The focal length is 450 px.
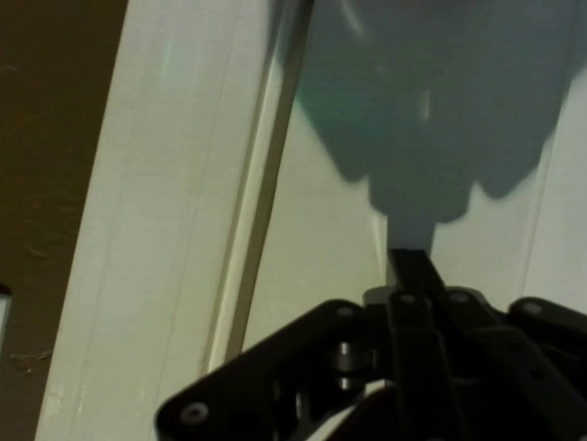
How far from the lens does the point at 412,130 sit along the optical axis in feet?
0.560

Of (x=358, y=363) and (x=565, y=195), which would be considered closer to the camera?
(x=358, y=363)

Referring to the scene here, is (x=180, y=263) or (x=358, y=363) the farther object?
(x=180, y=263)

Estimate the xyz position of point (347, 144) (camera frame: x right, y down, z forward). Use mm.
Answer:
(21, -29, 173)

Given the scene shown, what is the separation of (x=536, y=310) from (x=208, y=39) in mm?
146

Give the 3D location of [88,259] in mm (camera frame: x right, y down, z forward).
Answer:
(-79, 15, 181)

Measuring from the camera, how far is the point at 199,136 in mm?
176

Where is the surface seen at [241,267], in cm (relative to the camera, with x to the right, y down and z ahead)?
(-2.0, 1.8, 17.7)

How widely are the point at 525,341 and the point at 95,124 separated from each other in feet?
0.587

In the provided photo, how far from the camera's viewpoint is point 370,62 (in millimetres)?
171

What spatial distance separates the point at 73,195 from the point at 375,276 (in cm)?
12.9

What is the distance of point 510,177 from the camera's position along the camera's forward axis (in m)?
0.169

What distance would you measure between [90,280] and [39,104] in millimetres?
78

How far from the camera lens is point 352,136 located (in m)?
0.172

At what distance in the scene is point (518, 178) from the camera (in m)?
0.169

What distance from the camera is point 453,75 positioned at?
0.554ft

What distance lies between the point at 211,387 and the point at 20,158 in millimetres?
154

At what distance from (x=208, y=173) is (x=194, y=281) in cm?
4.3

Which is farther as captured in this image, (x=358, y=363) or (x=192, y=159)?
(x=192, y=159)

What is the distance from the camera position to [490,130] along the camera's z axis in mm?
169

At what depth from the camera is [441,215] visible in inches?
6.75
